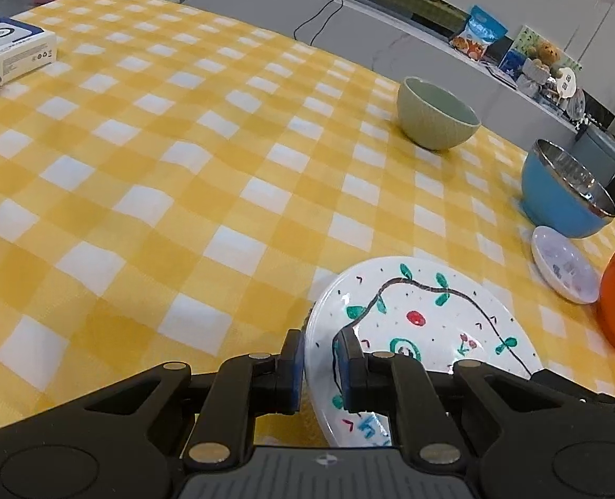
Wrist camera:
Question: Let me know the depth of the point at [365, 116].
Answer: 0.404 m

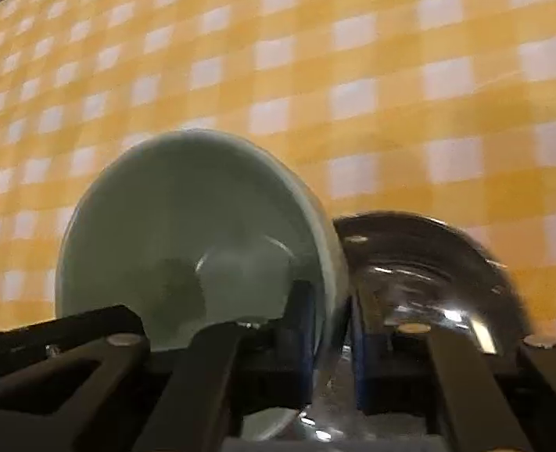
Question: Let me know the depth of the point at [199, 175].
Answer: 0.171 m

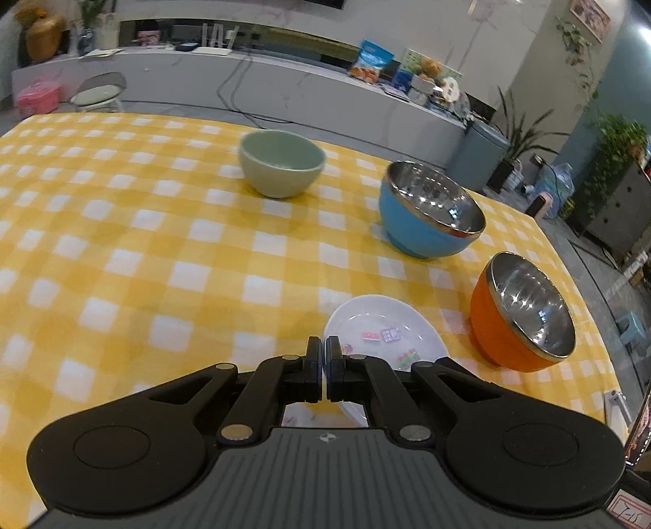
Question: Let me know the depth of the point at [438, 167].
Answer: 1.688 m

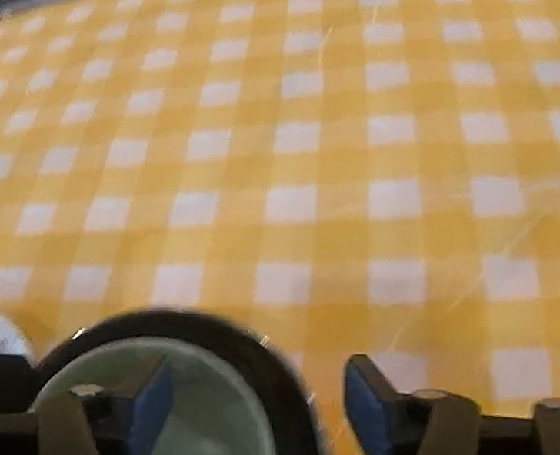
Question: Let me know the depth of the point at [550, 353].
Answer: 0.268 m

